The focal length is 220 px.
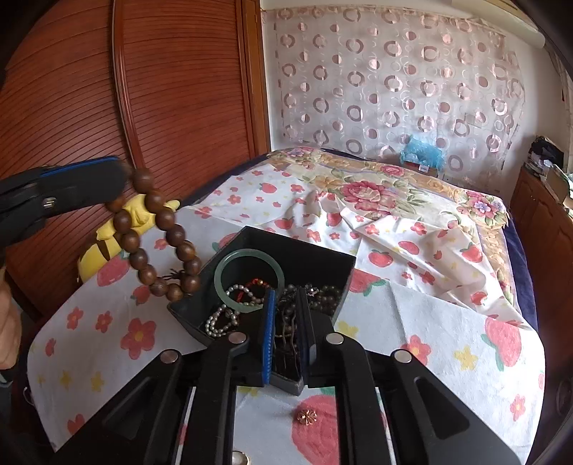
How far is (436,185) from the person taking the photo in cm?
94.6

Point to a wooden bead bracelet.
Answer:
(158, 233)

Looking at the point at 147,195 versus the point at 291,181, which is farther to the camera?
the point at 291,181

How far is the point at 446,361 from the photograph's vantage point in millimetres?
152

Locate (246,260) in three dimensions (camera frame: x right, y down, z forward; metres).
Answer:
(-0.044, 0.022, 0.242)

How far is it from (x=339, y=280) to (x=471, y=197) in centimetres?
117.8

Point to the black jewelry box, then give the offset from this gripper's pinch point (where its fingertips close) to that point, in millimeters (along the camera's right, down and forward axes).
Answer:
[315,258], offset (28, -20, 86)

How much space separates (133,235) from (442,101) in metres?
2.004

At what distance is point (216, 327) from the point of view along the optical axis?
0.680ft

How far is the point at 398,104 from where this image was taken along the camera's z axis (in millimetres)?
1370

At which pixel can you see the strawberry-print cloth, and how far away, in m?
(448,333), 0.175 m

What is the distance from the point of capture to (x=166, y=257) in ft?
0.982

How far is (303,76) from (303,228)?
1.706 metres

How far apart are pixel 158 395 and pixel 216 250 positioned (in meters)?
0.268

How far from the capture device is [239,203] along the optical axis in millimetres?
817

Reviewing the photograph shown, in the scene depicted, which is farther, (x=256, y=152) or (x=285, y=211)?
(x=256, y=152)

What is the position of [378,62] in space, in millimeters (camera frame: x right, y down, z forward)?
(741, -1428, 1210)

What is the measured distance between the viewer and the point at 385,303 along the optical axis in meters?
0.218

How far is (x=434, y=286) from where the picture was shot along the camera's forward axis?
0.506m
